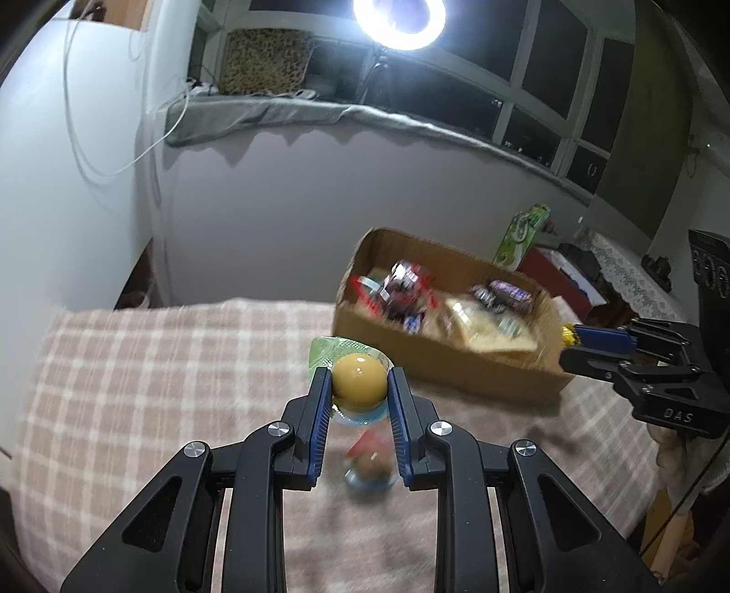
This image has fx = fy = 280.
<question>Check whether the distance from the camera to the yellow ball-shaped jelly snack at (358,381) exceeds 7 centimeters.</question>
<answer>yes</answer>
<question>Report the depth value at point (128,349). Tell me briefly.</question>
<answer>Somewhere near 20.7 centimeters.</answer>
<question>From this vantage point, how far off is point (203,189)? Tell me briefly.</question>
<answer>The camera is 54.2 centimeters from point (203,189).</answer>
